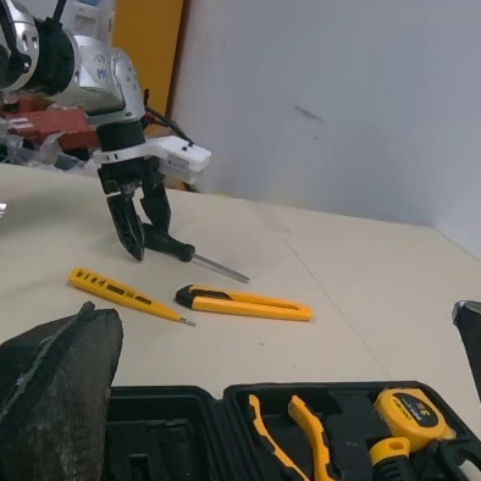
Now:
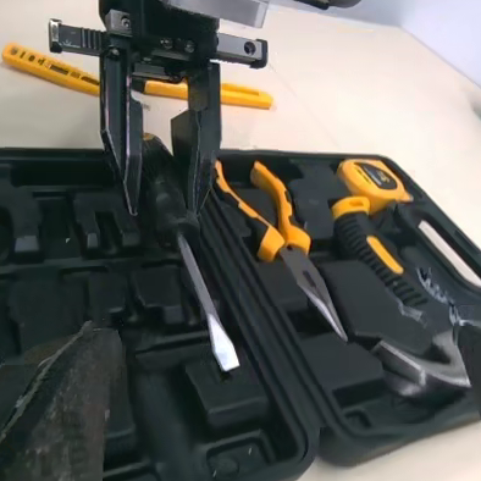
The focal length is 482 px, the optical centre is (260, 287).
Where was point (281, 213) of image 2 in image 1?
[317, 460]
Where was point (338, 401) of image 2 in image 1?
out of view
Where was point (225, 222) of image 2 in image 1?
[259, 475]
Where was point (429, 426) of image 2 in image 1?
out of view
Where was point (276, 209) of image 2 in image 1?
[312, 455]
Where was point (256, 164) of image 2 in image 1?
[294, 398]
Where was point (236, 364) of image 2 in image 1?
out of view
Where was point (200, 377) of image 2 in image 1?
out of view
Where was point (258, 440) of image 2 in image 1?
out of view
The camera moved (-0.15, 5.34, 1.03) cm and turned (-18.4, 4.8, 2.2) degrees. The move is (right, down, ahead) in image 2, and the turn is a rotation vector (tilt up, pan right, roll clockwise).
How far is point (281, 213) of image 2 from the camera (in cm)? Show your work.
Match in image 1: (317, 460)
Lens distortion: small
Corrected for the turn = (317, 460) rotated by (18.4, -4.8, -2.2) degrees = (277, 296)
Disparity in y = 296 - 213 = 83 px
Pixels from centre = 296 - 287 = 9 px
Depth = (focal length × move down - pixels from centre × move ahead) / disparity = (482 × 5.34 - 9 × 1.03) / 83 = (2573.88 - 9.27) / 83 = 2564.61 / 83 = 30.9 cm
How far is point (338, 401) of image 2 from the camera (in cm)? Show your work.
Match in image 1: out of view, so can't triangulate
Depth by eye ≈ 22.0 cm
